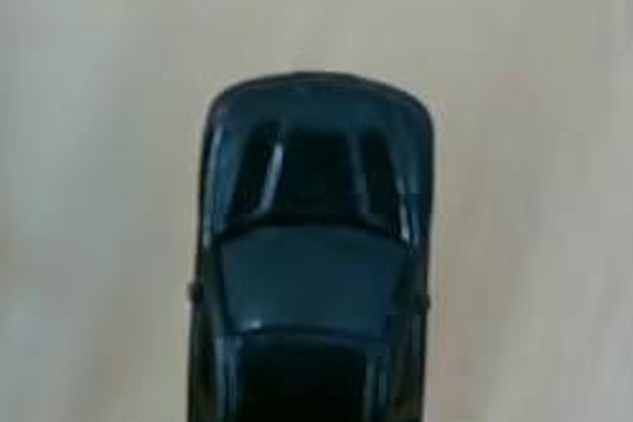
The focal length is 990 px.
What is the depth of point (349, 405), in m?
0.108
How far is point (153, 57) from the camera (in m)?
0.250
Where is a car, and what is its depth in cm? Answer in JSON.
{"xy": [319, 161], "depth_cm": 11.1}
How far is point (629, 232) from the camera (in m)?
0.251
